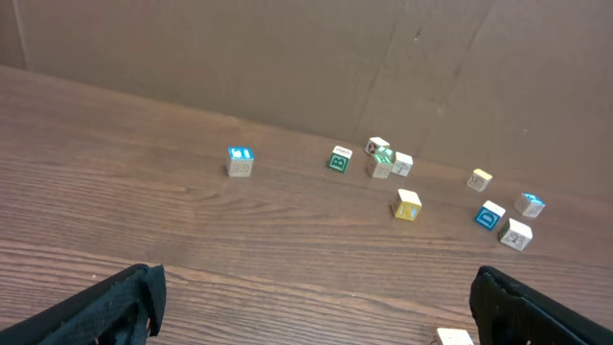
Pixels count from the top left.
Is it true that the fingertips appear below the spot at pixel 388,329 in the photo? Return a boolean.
False

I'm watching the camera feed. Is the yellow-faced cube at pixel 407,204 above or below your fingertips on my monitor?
Above

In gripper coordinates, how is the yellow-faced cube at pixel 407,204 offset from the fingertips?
13.9 centimetres to the right; 15.9 centimetres down; 30.2 centimetres forward

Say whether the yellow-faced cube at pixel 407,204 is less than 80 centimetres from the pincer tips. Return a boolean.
True

